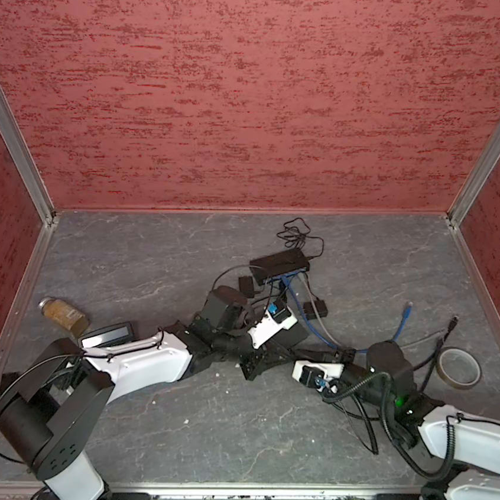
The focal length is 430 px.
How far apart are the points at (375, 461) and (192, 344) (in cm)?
45.3
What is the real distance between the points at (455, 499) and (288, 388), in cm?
35.9
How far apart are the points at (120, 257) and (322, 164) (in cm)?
59.4
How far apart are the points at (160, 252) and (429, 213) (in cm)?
78.9
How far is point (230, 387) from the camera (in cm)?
91.2
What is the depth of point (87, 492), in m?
0.619
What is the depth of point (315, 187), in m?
1.204
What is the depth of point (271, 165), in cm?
113.5
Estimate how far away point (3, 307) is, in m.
1.051
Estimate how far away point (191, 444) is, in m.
0.835
